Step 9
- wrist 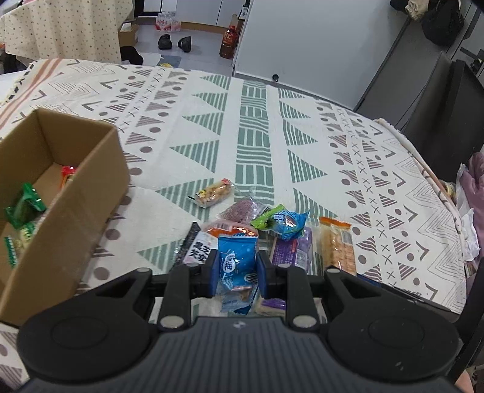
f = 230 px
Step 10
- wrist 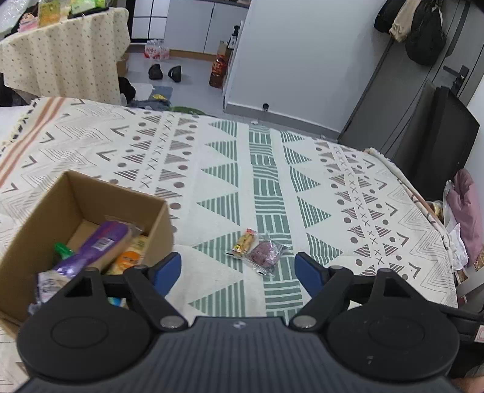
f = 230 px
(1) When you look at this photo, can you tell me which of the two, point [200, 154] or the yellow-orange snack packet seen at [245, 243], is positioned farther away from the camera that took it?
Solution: Point [200, 154].
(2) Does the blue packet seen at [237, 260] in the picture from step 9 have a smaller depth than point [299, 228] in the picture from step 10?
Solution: Yep.
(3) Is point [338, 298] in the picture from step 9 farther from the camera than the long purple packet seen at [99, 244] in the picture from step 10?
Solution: Nope.
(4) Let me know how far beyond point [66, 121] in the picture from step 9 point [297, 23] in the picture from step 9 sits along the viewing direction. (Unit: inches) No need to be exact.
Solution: 34 inches.
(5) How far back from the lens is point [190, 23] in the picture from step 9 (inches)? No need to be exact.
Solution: 75 inches.
